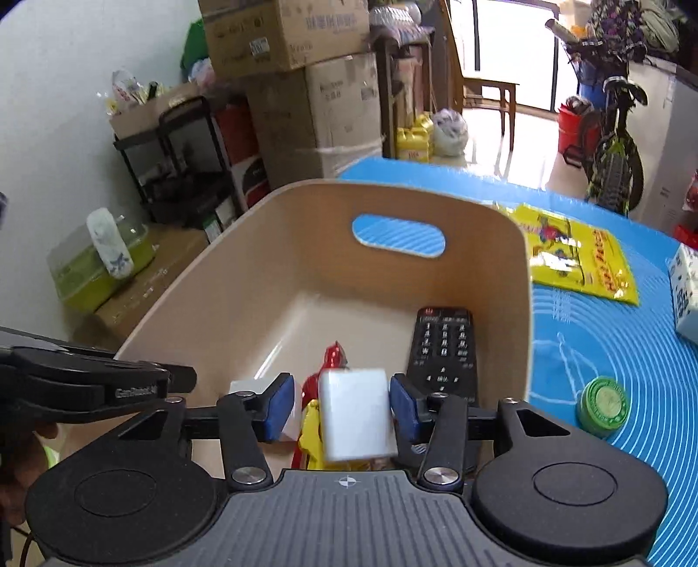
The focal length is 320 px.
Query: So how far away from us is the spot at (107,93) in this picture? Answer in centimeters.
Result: Approx. 62.7 cm
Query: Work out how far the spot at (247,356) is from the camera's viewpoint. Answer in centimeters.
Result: Approx. 27.2 cm
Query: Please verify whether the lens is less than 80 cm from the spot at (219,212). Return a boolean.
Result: False
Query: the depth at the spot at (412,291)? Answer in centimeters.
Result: Approx. 29.4 cm
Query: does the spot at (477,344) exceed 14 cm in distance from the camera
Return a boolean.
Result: True
